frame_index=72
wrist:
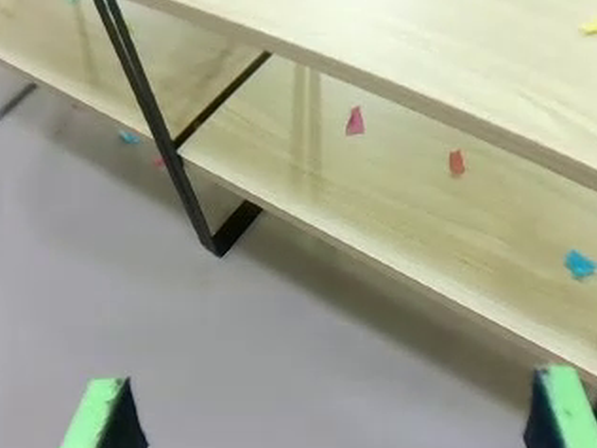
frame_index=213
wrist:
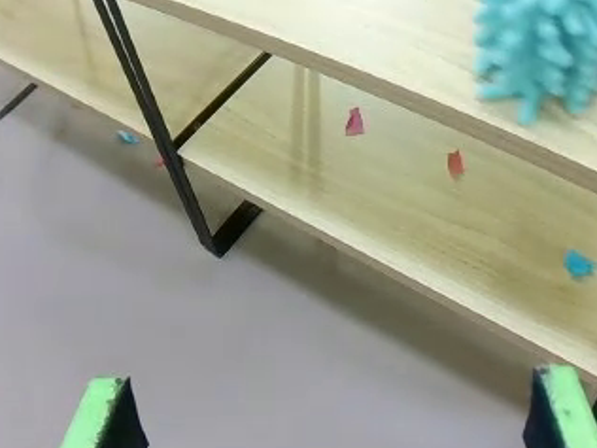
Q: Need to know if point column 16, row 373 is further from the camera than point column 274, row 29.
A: yes
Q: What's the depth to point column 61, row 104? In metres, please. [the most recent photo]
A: 0.86 m
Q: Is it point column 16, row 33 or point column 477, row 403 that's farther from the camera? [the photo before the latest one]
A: point column 16, row 33
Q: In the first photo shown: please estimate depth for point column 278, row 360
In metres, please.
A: 0.62 m
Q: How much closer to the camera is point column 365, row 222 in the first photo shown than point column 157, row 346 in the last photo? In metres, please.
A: 0.14 m
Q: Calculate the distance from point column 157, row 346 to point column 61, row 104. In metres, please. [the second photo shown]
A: 0.39 m
